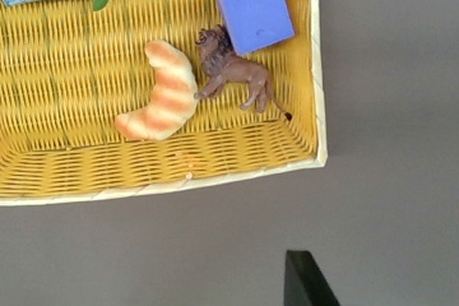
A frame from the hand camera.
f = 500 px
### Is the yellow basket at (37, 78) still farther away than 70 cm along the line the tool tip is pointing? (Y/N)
N

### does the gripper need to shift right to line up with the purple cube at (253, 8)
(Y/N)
Y

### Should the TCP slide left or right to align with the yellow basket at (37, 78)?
Left, judging by the image.

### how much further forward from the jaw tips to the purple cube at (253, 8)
I'd say 0.328 m.

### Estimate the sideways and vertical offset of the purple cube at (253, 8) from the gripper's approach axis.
You'd move 0.087 m right and 0.093 m up.

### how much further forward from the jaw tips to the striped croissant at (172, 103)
Close to 0.364 m.

